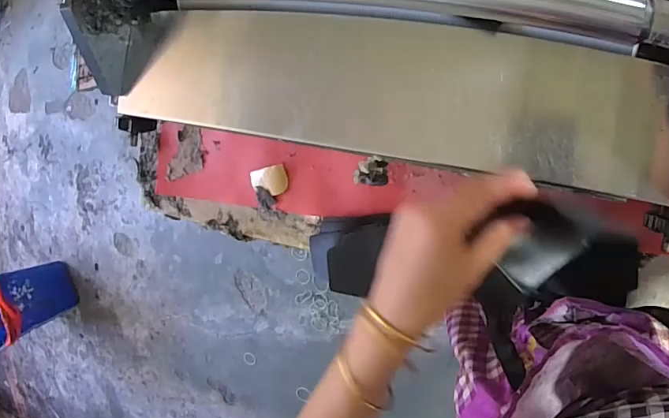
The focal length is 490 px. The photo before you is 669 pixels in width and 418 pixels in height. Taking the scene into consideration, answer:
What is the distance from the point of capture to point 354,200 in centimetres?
56.6

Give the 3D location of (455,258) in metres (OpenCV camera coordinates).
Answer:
(0.073, 0.031, 0.289)

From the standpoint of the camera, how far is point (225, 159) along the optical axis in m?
0.622

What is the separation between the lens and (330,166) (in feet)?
1.867

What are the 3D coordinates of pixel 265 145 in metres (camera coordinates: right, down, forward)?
(-0.088, -0.078, 0.601)

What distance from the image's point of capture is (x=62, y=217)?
67.91 inches

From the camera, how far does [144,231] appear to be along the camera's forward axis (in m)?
1.607

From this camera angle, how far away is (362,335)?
0.313 m

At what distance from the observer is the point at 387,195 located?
54.8 cm

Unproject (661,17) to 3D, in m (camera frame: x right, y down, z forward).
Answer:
(0.199, -0.121, 0.234)

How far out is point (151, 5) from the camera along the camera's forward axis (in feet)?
1.361

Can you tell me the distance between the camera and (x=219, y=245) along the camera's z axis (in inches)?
59.37
